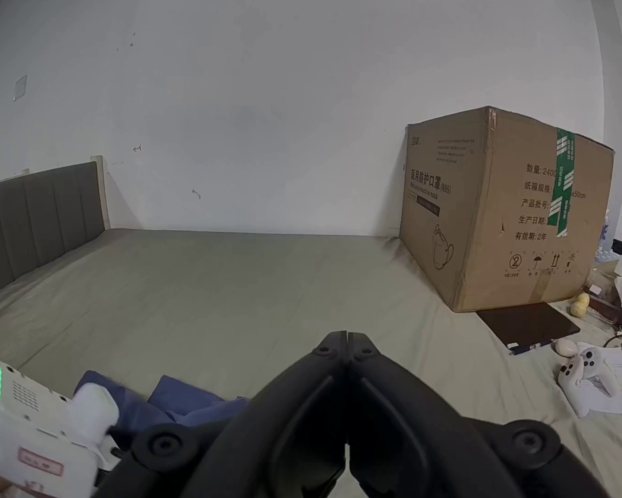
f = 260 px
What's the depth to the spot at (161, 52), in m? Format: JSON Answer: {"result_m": 0.877}
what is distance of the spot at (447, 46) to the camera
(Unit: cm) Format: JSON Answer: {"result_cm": 80.9}
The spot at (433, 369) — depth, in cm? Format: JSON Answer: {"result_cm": 41.5}
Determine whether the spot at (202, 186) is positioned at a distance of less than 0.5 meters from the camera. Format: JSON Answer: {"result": false}
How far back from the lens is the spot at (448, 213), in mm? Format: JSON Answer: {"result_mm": 638}
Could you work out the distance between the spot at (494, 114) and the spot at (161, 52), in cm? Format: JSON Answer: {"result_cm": 135.3}
